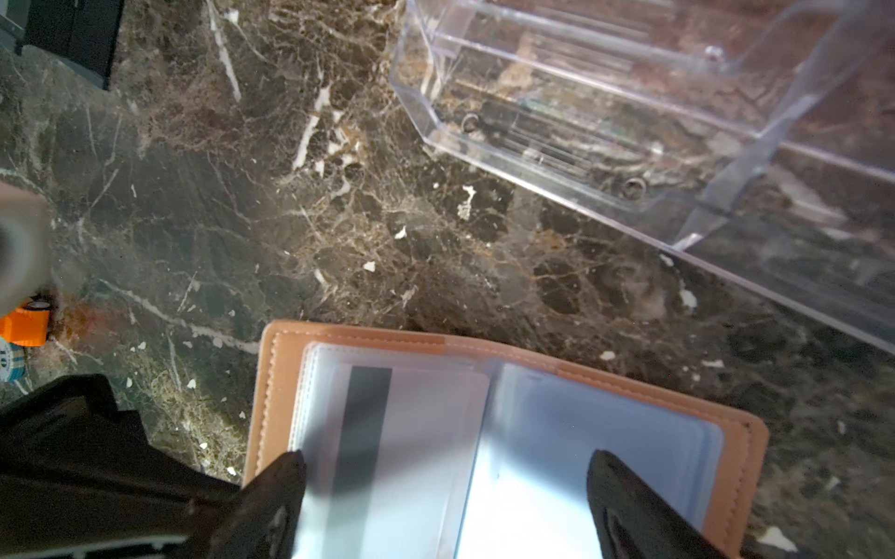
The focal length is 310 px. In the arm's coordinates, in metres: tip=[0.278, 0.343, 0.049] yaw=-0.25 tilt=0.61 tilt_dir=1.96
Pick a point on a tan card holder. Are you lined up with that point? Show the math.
Tan card holder: pixel (275, 432)
Spot straight below the gripper: (443, 466)
Offset right in the image ≈ -0.046 m
Offset up in the image ≈ 0.011 m
Image right, in the arm's axes = (cos(yaw), sin(yaw)) = (cos(-0.25), sin(-0.25)) = (0.969, -0.247)
Image up, in the arm's axes = (-sin(yaw), cos(yaw)) = (0.247, 0.969)
Move = offset right · image right + offset up · image up = -0.046 · (0.969, -0.247) + 0.011 · (0.247, 0.969) = (-0.042, 0.022) m
New position = tip + move = (0.278, 0.343) + (-0.042, 0.022) = (0.236, 0.365) m
Distance to move = √((-0.042)² + 0.022²) = 0.047 m
Lined up (within 0.02 m)? 0.047 ≥ 0.02, so no
